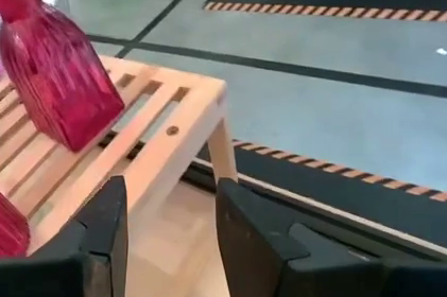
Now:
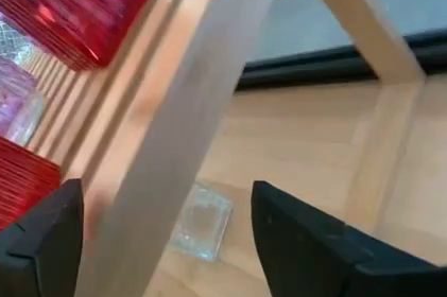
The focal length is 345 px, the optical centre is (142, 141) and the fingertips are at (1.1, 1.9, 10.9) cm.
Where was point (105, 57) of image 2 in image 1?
[77, 148]
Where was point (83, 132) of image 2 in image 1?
[47, 196]
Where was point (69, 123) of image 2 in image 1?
[34, 184]
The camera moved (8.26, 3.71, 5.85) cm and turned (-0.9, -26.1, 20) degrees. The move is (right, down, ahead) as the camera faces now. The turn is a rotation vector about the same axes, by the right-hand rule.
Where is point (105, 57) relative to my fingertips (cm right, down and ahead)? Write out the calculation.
In image 1: (77, 148)
Lens distortion: small
Without the rotation = (77, 148) rotated by (0.9, 26.1, -20) degrees = (240, 137)
Disparity in x = 240 - 105 = 135 px
Pixels from centre = 240 - 142 = 98 px
Depth = (focal length · move right - pixels from centre · move ahead) / disparity = (345 · 8.26 - 98 · 5.85) / 135 = (2849.7 - 573.3) / 135 = 2276.4 / 135 = 16.9 cm
Right of the camera = (x - centre x) · depth / focal length = (105 - 142) · 16.9 / 345 = -1.8 cm
Down from the camera = (y - centre y) · depth / focal length = (57 - 141) · 16.9 / 345 = -4.1 cm
Offset = (right, down, depth) - fingertips = (-1.8, -4.1, 16.9) - (1.1, 1.9, 10.9) = (-2.9, -6.0, 6.0) cm
Between the fingers? no
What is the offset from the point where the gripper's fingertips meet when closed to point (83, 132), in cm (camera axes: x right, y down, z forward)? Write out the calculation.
In image 1: (47, 196)
Lens distortion: small
Without the rotation = (47, 196) rotated by (0.9, 26.1, -20) degrees = (228, 192)
Disparity in x = 228 - 83 = 145 px
Pixels from centre = 228 - 142 = 86 px
Depth = (focal length · move right - pixels from centre · move ahead) / disparity = (345 · 8.26 - 86 · 5.85) / 145 = (2849.7 - 503.1) / 145 = 2346.6 / 145 = 16.2 cm
Right of the camera = (x - centre x) · depth / focal length = (83 - 142) · 16.2 / 345 = -2.8 cm
Down from the camera = (y - centre y) · depth / focal length = (132 - 141) · 16.2 / 345 = -0.4 cm
Offset = (right, down, depth) - fingertips = (-2.8, -0.4, 16.2) - (1.1, 1.9, 10.9) = (-3.9, -2.3, 5.3) cm
Between the fingers? no
